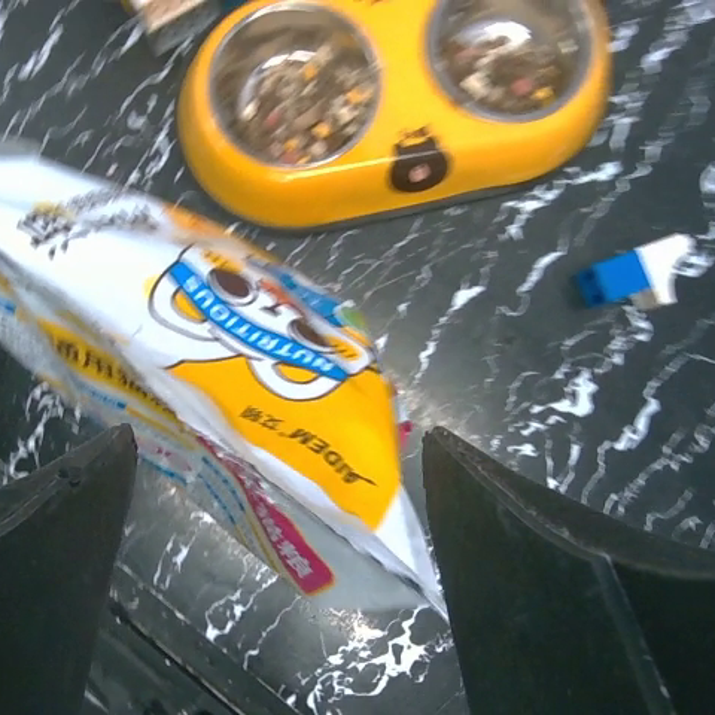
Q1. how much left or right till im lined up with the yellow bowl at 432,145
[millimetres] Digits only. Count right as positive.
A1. 118

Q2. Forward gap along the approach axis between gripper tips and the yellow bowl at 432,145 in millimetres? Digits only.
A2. 344

